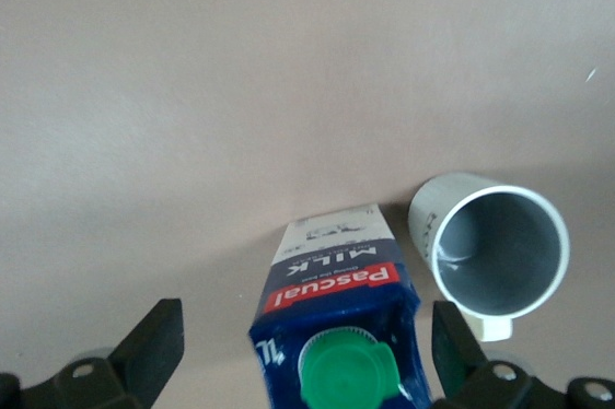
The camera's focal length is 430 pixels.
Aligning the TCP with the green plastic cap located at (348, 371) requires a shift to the right.
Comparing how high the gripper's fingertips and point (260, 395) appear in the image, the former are higher.
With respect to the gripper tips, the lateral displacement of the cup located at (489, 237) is 14 centimeters to the right.
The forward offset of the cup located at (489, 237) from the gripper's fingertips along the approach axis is 18 centimeters.
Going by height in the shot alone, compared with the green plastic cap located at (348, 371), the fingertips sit higher.
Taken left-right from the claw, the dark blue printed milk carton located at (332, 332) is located 1 centimeter to the right.
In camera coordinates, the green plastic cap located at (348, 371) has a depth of 15 centimeters.
